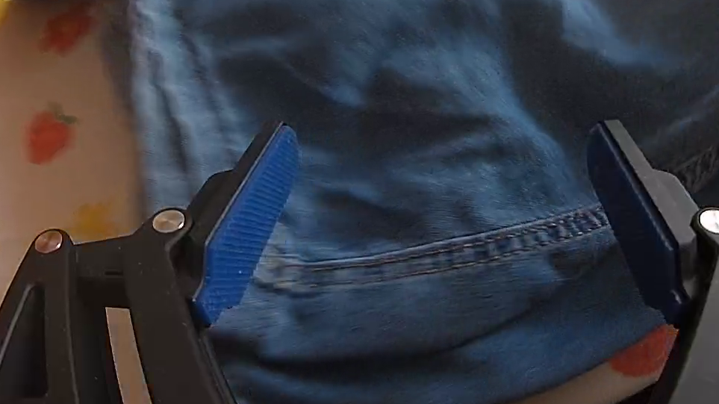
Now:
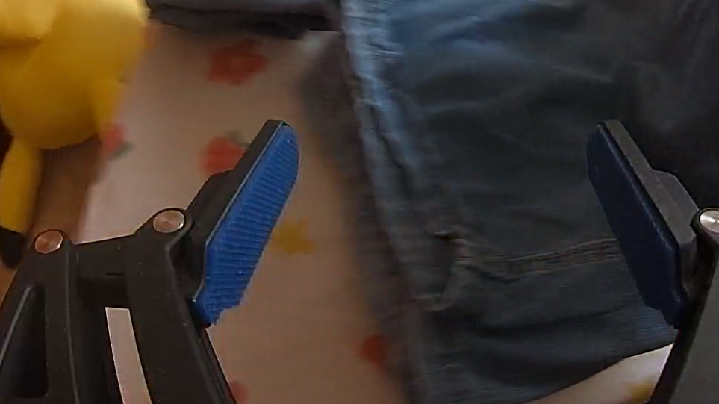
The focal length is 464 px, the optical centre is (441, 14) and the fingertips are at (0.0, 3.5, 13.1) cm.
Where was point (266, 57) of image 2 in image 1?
[94, 18]
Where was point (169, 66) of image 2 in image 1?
[12, 42]
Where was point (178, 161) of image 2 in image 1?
[9, 143]
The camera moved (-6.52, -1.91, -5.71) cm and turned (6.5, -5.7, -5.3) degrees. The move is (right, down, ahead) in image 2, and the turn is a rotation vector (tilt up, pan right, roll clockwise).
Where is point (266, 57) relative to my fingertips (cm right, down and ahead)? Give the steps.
In image 1: (94, 18)
Lens distortion: too large to triangulate
Estimated depth ≈ 29.3 cm
Right of the camera ≈ -11.6 cm
Down from the camera ≈ 2.9 cm
Offset = (right, down, depth) − fingertips = (-11.6, 2.9, 29.3) − (0.0, 3.5, 13.1) = (-11.6, -0.6, 16.2) cm
Would closing now pinch that exact spot? no
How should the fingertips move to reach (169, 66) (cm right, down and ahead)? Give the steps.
In image 1: (12, 42)
Lens distortion: too large to triangulate
Estimated depth ≈ 27.9 cm
Right of the camera ≈ -18.8 cm
Down from the camera ≈ 3.6 cm
Offset = (right, down, depth) − fingertips = (-18.8, 3.6, 27.9) − (0.0, 3.5, 13.1) = (-18.8, 0.1, 14.8) cm
Would closing now pinch that exact spot? no
